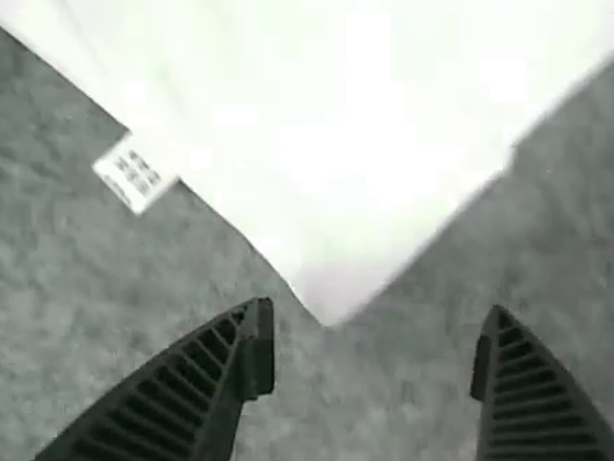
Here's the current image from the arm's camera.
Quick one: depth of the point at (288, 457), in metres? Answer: 0.184 metres
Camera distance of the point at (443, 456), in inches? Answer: 7.4 inches
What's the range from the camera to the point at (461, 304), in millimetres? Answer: 169 millimetres
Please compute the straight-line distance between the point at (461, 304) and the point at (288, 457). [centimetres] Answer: 6.7 centimetres
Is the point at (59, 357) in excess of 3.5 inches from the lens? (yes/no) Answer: yes
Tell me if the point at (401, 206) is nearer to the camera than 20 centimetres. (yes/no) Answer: yes
